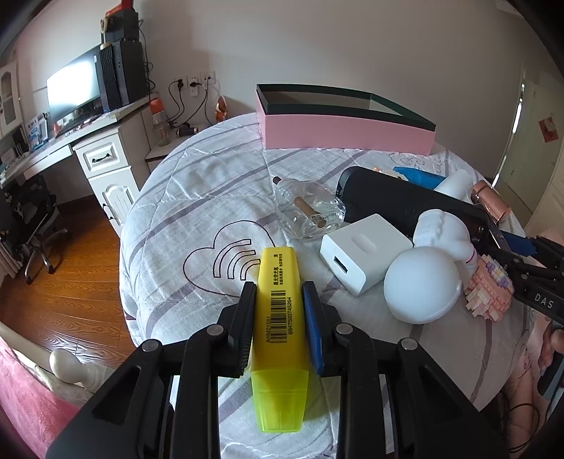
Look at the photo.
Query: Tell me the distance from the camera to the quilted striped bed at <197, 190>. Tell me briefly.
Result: Looks like 8 inches.
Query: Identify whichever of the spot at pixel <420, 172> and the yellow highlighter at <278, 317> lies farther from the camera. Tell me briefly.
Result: The spot at pixel <420, 172>.
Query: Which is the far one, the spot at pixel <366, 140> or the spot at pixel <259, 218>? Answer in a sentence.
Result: The spot at pixel <366, 140> lies farther out.
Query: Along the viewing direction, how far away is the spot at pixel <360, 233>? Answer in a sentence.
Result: I'd estimate 5 inches.
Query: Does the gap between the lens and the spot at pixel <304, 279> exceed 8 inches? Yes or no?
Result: No
